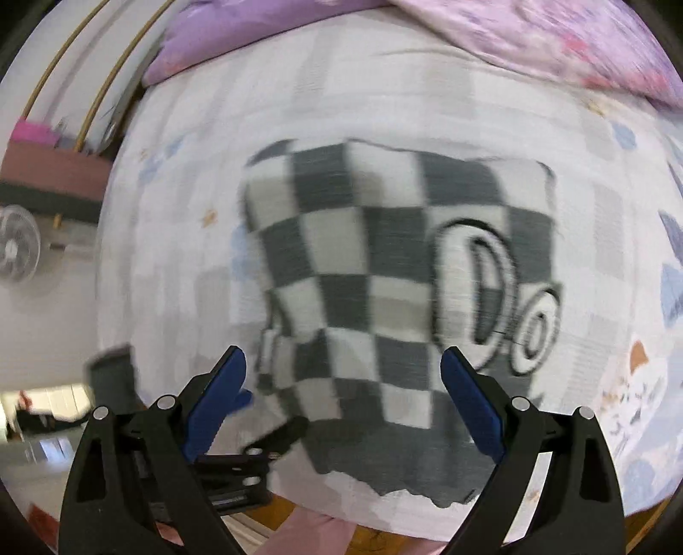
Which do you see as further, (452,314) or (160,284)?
(160,284)

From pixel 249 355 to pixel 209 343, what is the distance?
0.10 meters

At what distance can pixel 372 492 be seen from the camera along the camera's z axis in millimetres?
301

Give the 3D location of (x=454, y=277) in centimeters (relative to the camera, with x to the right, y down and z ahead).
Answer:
(12.6, -0.2, 27.6)

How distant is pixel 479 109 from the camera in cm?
27.2

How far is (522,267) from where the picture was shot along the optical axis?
0.25 meters

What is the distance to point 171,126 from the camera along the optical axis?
500mm

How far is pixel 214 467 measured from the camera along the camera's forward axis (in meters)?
0.14

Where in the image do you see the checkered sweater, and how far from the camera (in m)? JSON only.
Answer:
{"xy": [397, 299], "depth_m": 0.297}

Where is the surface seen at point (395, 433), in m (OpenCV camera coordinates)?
(0.071, 0.198, 0.294)

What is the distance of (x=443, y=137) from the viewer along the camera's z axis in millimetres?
285

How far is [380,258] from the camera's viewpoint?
306 millimetres

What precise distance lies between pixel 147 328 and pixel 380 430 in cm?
54.5

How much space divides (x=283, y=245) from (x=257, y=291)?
7.9 cm

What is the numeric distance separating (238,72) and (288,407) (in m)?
0.68

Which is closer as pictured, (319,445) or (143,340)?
(319,445)

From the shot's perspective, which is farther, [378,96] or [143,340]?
[143,340]

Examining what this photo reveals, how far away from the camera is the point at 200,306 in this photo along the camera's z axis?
42.2cm
